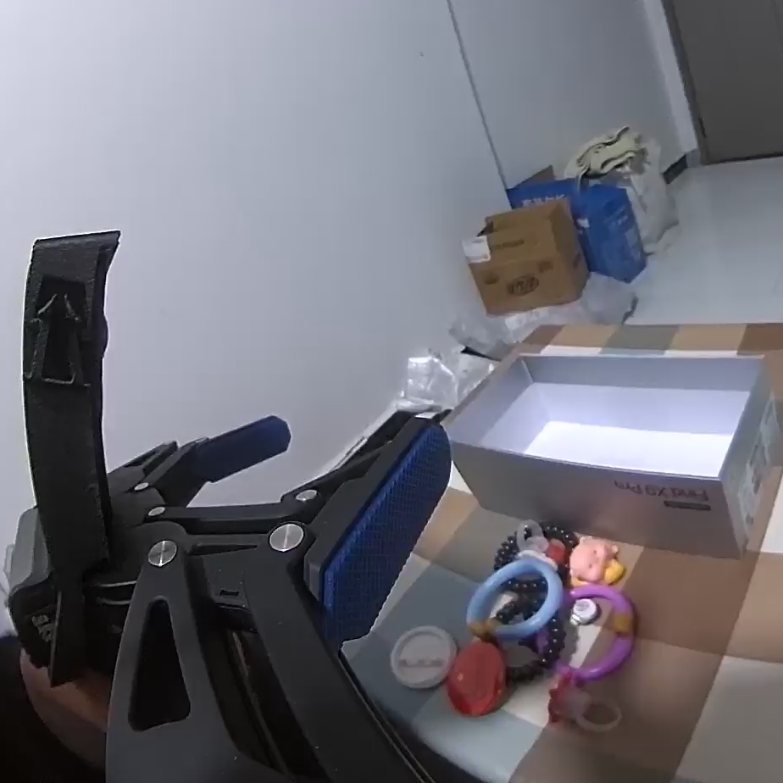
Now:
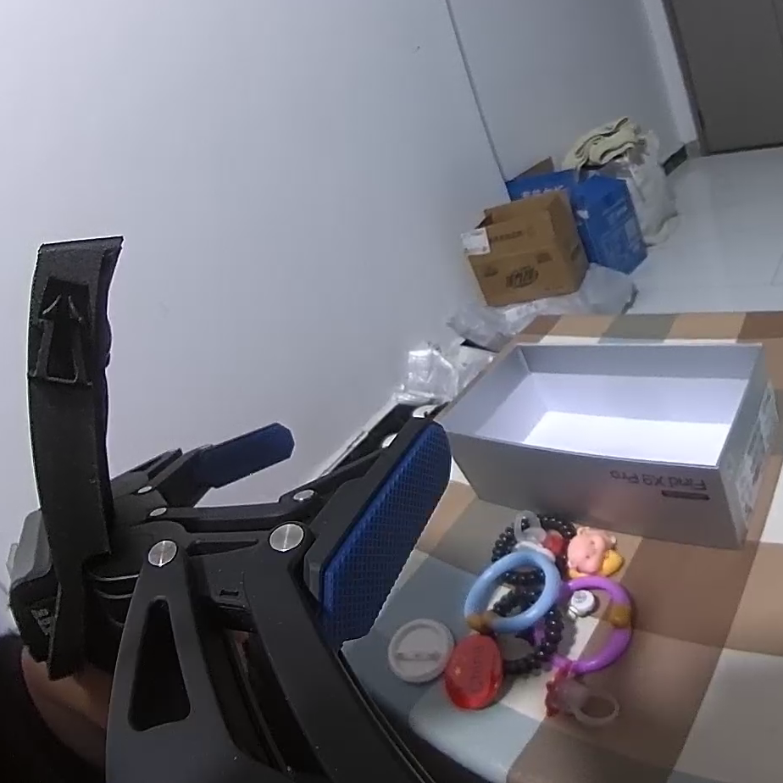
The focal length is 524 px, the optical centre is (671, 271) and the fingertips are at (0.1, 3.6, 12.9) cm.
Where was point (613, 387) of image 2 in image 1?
[615, 398]
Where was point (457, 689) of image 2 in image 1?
[460, 695]
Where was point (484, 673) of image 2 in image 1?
[487, 679]
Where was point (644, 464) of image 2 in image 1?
[647, 475]
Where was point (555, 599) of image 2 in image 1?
[557, 607]
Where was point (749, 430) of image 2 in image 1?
[751, 441]
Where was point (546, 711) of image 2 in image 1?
[549, 717]
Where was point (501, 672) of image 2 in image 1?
[504, 678]
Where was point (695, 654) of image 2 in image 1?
[696, 661]
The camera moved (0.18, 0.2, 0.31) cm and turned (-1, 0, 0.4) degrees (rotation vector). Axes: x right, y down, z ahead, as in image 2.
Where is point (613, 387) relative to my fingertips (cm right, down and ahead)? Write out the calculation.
Same point in image 1: (615, 398)
Lens distortion: small
With the camera's turn undone = (615, 398) rotated by (1, 0, -0.4) degrees = (616, 389)
Parallax in x = 616 − 613 = 3 px, too small to triangulate
Depth by eye ≈ 33.9 cm
Right of the camera ≈ -3.8 cm
Down from the camera ≈ 7.7 cm
From the fingertips = (right, down, depth) − fingertips = (-3.8, 7.7, 33.9) − (0.1, 3.6, 12.9) = (-3.9, 4.1, 21.0) cm
Between the fingers? no
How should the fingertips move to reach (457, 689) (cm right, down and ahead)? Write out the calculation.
Same point in image 1: (460, 695)
Lens distortion: too large to triangulate
Depth by eye ≈ 16.1 cm
Right of the camera ≈ -9.5 cm
Down from the camera ≈ 18.5 cm
From the fingertips = (right, down, depth) − fingertips = (-9.5, 18.5, 16.1) − (0.1, 3.6, 12.9) = (-9.6, 14.9, 3.2) cm
Between the fingers? no
